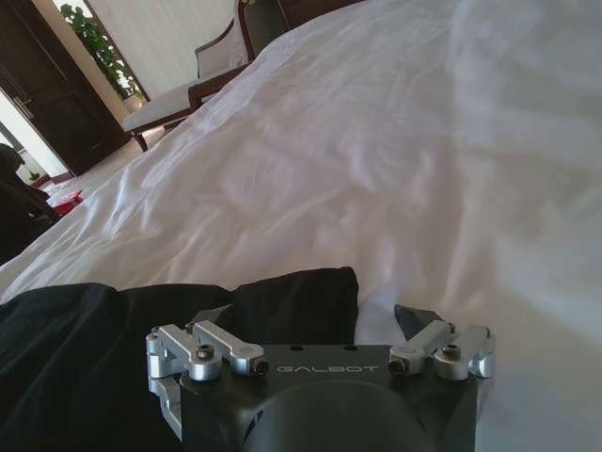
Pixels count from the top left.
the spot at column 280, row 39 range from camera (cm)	132.6
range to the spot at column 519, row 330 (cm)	17.0
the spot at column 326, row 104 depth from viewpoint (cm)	52.9
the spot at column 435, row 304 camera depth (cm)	20.3
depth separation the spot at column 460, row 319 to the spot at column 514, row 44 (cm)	22.7
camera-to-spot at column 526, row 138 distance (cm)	28.8
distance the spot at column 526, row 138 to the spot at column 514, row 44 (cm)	19.9
